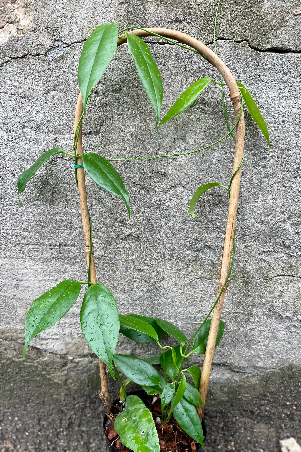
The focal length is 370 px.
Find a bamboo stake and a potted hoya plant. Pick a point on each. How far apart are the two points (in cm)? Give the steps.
Bamboo stake: at (232, 199), depth ≈ 50.0 cm
Potted hoya plant: at (100, 308), depth ≈ 46.8 cm
Offset across the image ≈ 22.6 cm
Depth offset = 50.0 - 46.8 = 3.2 cm
Straight-line distance = √(offset across the image² + depth offset²) = √(22.6² + 3.2²) = 22.8 cm
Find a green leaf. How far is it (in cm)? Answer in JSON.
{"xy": [100, 322], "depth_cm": 45.8}
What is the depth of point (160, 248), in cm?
63.3
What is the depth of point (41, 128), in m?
0.60
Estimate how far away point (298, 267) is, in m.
0.62
